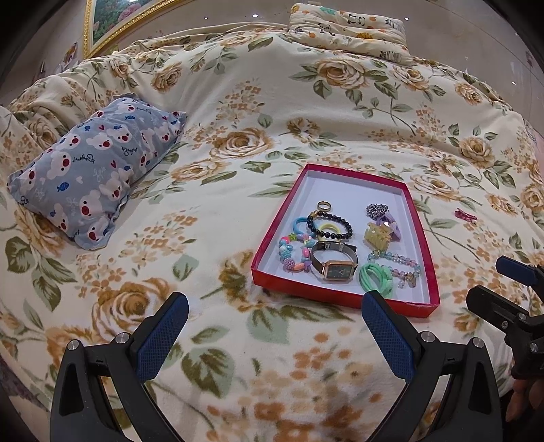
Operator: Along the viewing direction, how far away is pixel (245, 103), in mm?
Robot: 549 millimeters
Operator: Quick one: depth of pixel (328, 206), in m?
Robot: 0.345 meters
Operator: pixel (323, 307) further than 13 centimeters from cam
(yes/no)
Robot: yes
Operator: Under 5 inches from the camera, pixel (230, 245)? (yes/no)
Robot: no
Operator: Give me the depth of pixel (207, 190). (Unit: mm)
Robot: 437 millimeters
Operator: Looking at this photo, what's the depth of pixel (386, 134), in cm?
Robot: 54.8 centimeters
